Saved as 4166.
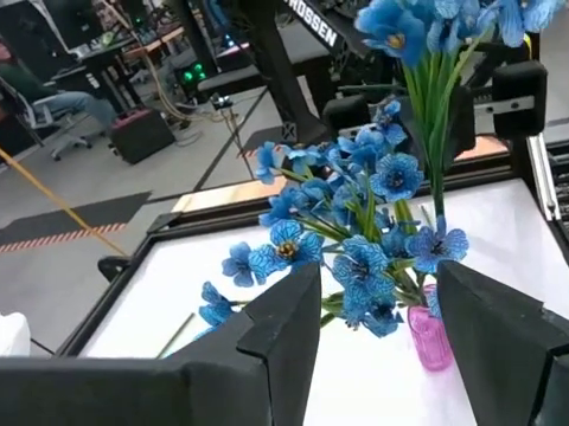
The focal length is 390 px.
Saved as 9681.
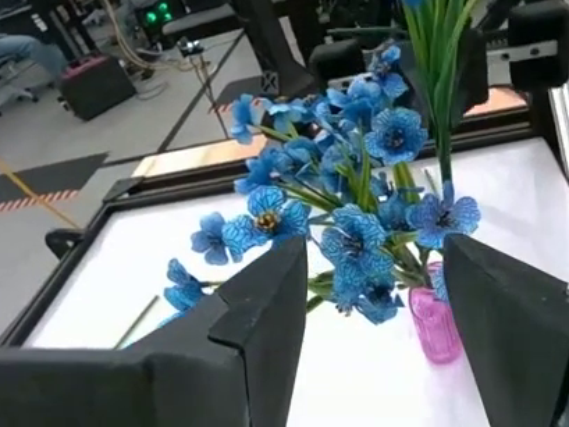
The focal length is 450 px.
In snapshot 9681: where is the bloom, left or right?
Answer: right
